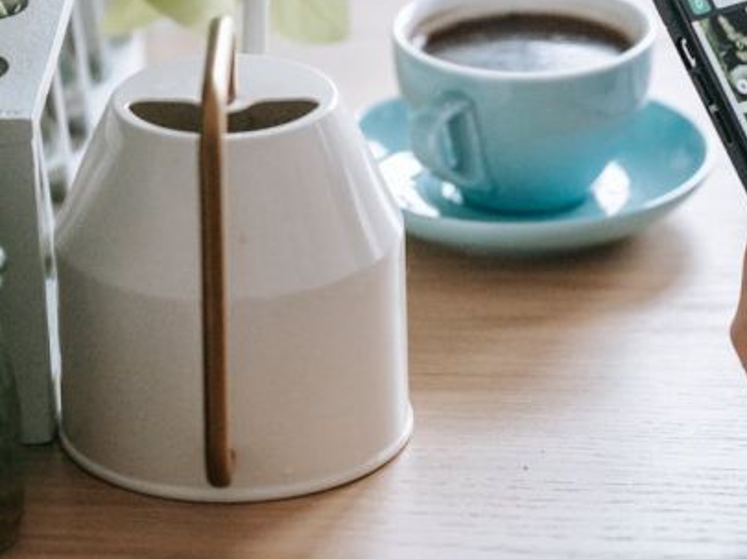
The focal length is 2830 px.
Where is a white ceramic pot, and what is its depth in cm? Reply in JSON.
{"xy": [264, 288], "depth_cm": 101.5}
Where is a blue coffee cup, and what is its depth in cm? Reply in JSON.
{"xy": [521, 106], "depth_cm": 118.8}
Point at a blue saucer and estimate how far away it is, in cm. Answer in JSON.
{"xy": [596, 222], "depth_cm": 121.1}
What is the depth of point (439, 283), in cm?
121.5
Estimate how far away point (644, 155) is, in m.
1.30
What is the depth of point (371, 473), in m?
1.08
